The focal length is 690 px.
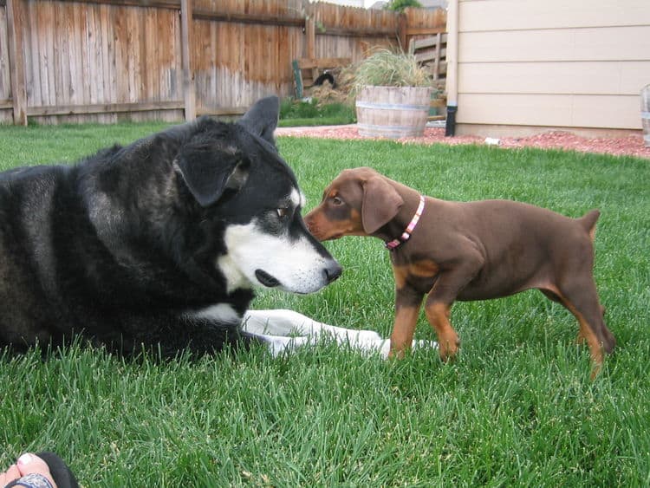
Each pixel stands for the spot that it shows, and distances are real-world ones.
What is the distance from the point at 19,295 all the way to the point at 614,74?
28.1 feet

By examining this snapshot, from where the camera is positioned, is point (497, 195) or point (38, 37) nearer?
point (497, 195)

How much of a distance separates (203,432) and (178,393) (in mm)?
369

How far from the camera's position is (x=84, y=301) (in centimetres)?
268

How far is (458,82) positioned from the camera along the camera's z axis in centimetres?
1048

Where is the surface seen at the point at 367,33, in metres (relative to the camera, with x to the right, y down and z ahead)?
(1.05, -5.24, 17.30)

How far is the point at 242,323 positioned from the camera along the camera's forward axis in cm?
310

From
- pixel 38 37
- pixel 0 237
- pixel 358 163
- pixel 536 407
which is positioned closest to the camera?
pixel 536 407

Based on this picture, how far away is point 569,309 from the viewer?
273cm

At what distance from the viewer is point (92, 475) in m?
1.86

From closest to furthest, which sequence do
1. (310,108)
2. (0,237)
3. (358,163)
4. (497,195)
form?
(0,237) < (497,195) < (358,163) < (310,108)

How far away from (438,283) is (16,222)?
5.39 feet

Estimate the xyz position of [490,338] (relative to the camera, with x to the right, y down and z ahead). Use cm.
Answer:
(69, 39, 290)

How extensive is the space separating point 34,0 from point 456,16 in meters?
6.76

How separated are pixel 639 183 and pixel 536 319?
379 centimetres

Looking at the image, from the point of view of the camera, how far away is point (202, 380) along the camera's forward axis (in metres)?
2.50

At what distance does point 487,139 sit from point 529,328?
22.2ft

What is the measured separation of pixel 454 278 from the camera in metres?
2.58

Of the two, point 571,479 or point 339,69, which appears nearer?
point 571,479

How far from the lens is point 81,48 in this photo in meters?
12.0

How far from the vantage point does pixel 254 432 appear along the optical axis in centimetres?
205

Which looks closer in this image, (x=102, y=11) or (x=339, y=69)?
(x=102, y=11)

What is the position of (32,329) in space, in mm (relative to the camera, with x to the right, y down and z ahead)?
(-1135, 333, 2695)
